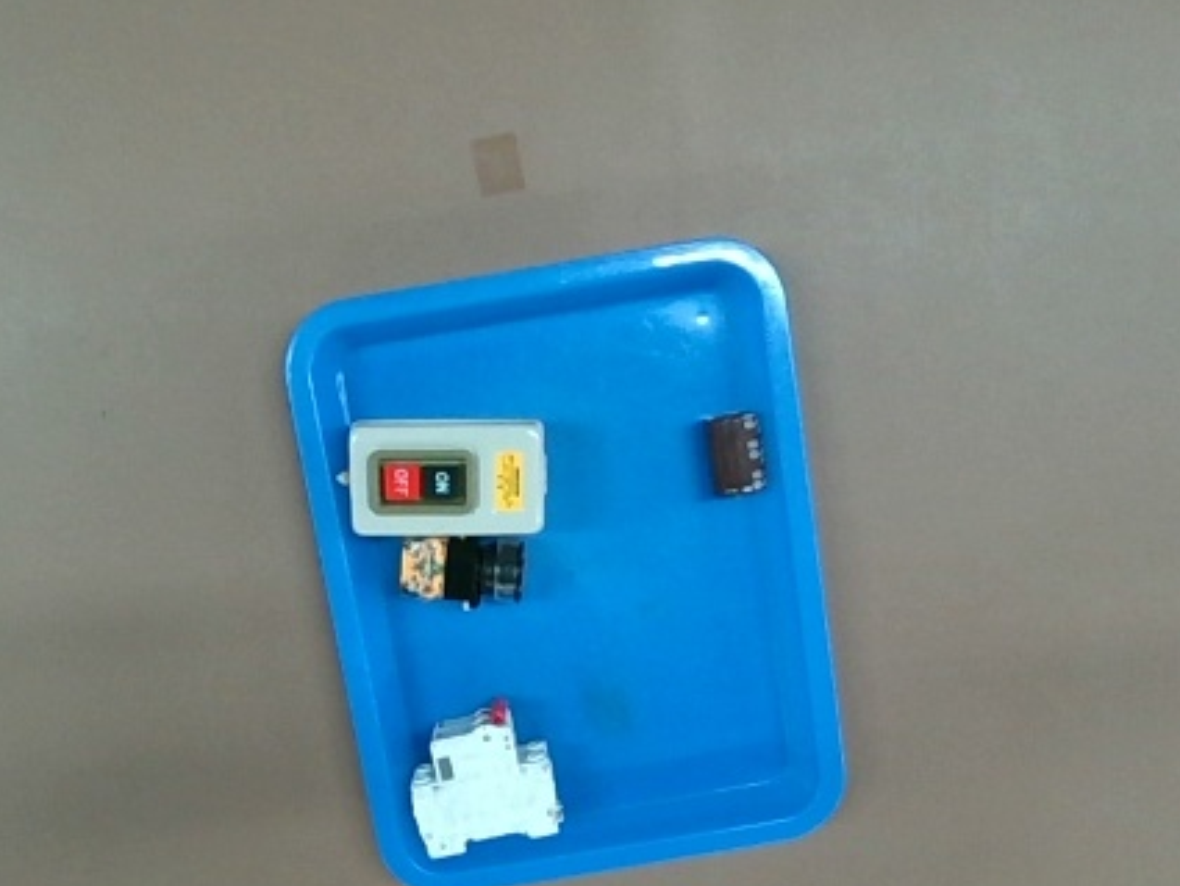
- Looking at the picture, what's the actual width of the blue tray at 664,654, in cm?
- Looks like 26.4 centimeters.
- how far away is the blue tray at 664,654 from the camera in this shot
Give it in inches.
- Looks like 24.3 inches.
